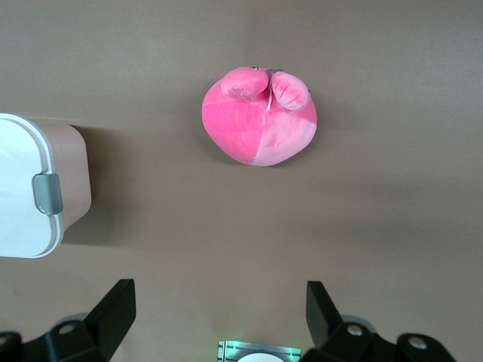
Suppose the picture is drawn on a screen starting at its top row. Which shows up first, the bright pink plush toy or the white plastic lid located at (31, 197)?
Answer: the bright pink plush toy
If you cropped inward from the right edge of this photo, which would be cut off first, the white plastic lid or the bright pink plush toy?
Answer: the bright pink plush toy
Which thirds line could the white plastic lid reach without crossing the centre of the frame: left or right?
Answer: left
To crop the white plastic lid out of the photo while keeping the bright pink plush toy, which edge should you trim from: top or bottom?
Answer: bottom
